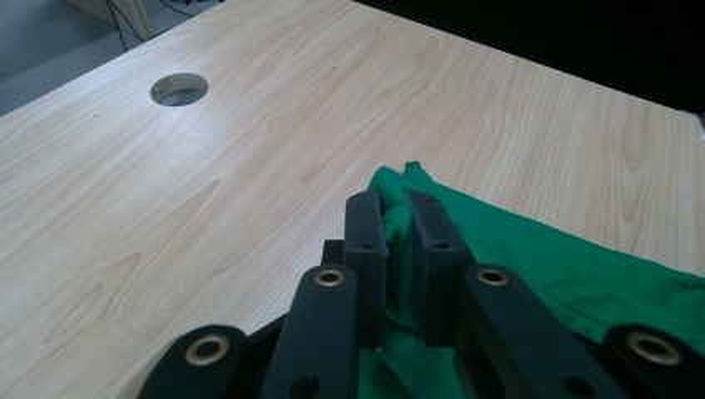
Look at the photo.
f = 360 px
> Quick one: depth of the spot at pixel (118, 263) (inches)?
8.7 in
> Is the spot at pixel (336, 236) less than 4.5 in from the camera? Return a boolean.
False
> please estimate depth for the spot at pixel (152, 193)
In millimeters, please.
254 mm
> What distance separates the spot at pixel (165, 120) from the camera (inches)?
11.8 in
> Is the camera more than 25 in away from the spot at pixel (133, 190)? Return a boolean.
False
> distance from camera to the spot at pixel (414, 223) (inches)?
3.6 in
